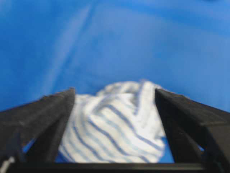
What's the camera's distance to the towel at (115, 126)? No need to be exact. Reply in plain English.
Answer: Around 10 inches.
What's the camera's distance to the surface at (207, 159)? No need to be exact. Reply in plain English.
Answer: Around 4 inches.
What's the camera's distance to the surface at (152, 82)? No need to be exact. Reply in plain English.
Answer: Around 15 inches.
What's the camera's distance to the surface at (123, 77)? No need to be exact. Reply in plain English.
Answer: Around 15 inches.
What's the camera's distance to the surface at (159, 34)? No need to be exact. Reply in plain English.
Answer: Around 17 inches.
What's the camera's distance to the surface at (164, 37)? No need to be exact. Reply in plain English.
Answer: Around 17 inches.
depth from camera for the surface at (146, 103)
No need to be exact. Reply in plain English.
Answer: 12 inches from the camera.
